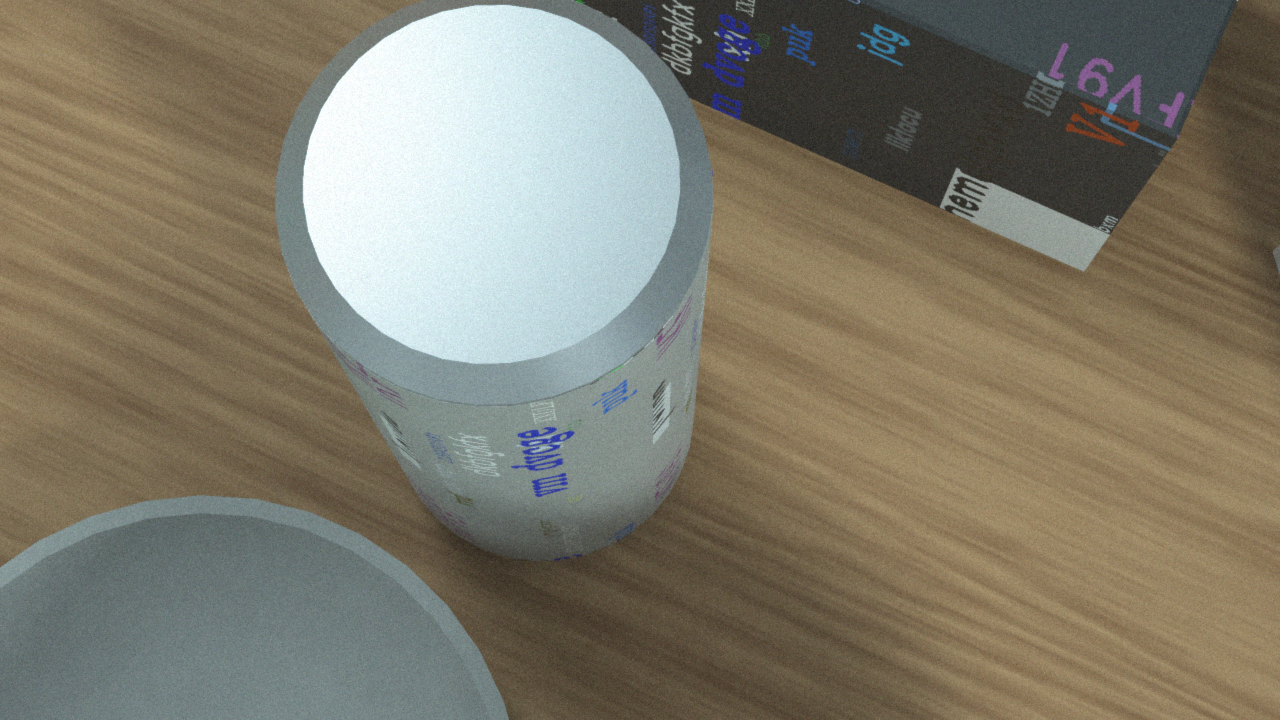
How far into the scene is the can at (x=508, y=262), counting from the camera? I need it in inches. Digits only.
10.0
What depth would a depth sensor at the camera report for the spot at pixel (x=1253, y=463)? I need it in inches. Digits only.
15.1
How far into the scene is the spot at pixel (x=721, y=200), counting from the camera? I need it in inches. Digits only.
15.6
